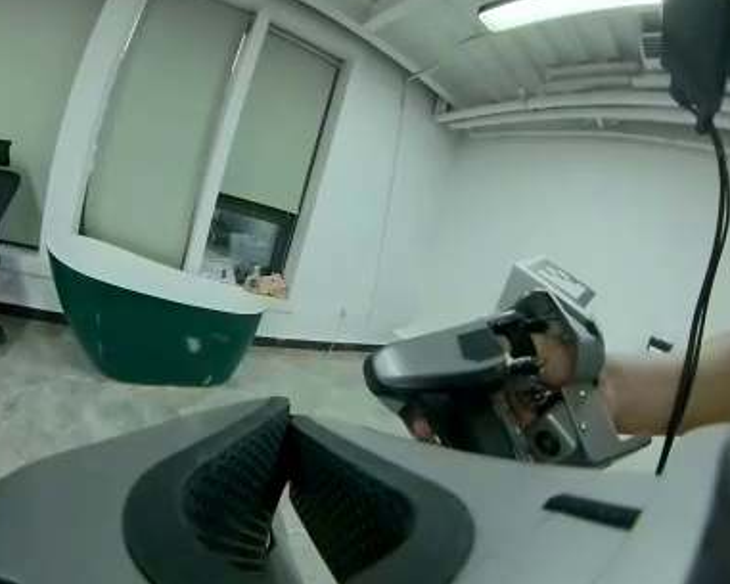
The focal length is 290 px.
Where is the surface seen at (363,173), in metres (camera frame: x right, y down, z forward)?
(0.012, -1.046, 2.481)

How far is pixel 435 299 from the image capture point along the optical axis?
10.138ft

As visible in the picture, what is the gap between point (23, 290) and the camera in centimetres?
105.1

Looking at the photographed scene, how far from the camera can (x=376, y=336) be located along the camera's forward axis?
10.245ft

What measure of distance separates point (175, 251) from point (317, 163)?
4.508ft

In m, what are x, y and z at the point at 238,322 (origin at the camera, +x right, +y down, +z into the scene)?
(-0.668, 0.172, 1.446)

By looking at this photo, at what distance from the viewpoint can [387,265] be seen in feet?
9.62

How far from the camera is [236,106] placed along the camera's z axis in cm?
168.2

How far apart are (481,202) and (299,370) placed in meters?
2.34

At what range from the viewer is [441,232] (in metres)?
3.13

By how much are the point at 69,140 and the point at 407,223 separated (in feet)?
9.47

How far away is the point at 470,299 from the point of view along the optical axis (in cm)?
282.9

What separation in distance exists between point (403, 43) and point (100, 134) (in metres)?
2.56

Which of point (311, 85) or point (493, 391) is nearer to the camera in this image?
point (493, 391)

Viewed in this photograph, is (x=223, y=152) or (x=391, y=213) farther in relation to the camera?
(x=391, y=213)

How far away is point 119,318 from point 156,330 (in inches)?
7.38

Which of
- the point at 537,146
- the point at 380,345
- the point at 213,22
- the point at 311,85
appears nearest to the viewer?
the point at 213,22

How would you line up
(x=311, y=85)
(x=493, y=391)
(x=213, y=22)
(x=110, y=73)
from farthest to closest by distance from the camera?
(x=311, y=85) > (x=213, y=22) > (x=110, y=73) > (x=493, y=391)

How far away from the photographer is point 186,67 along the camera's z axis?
4.760 ft

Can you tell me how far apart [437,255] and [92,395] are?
3.12 meters

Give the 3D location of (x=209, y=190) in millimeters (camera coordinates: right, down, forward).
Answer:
(-1057, -722, 1750)

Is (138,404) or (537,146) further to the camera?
(537,146)

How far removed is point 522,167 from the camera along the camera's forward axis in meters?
2.58
